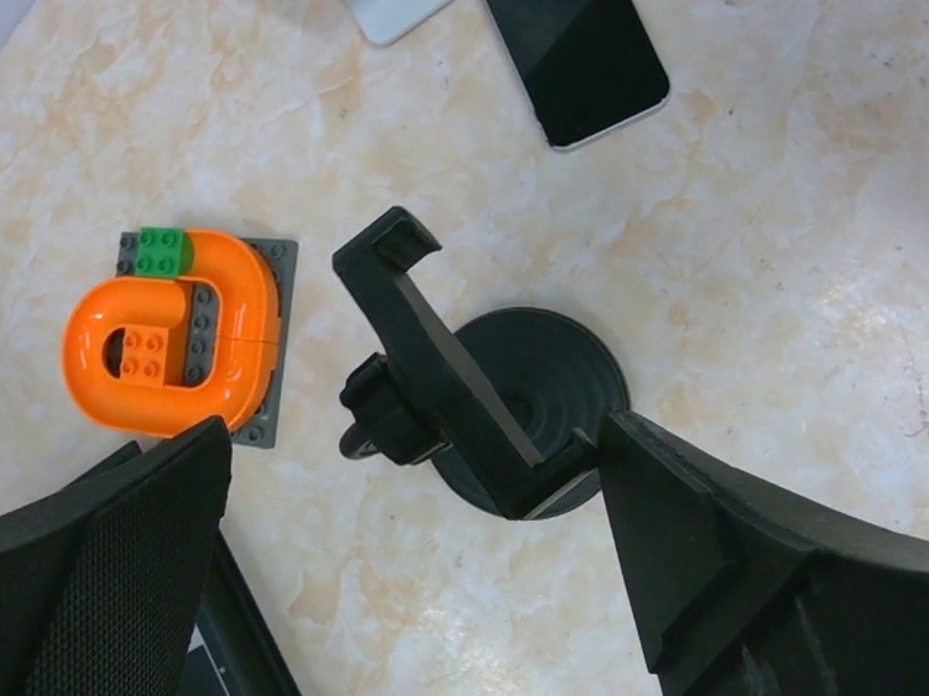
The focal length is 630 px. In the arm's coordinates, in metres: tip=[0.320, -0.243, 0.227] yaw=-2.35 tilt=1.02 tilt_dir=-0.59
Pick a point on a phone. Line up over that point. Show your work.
Phone: at (590, 67)
Where the gripper would land: (423, 427)
Error right in the image ≈ 0.035 m
Error up in the image ≈ 0.195 m
Image right, in the arm's axes = (cos(yaw), sin(yaw)) = (cos(-2.35), sin(-2.35)) = (-0.703, -0.711)
Image up, in the arm's axes = (-sin(yaw), cos(yaw)) = (0.711, -0.703)
Move = error right × image right + error up × image up = 0.035 × (-0.703, -0.711) + 0.195 × (0.711, -0.703) = (0.114, -0.162) m
New position = tip + move = (0.320, -0.243) + (0.114, -0.162) = (0.434, -0.405) m
Length of the move = √(0.114² + (-0.162)²) = 0.198 m
Lined up already (within 0.02 m)? 0.198 ≥ 0.02, so no
